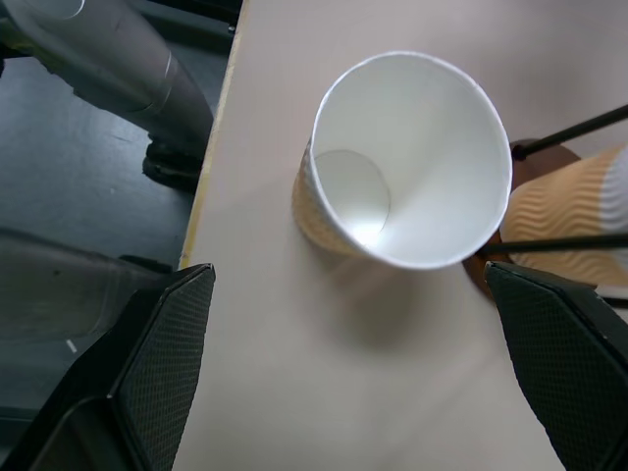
distance from camera to point (265,366)? Use cm. 19.3 cm
distance camera point (352,74)
Use cm. 13.7 cm
I want to know how far point (257,291) is from the camera. Use cm. 19.5 cm
Let me check the distance from point (522,369) to point (550,152). Use cm. 19.3 cm
Of point (550,152) and point (560,177), which one is farther from the camera? point (550,152)
Tell me the distance from the viewpoint to point (522,369). Use cm. 8.4 cm
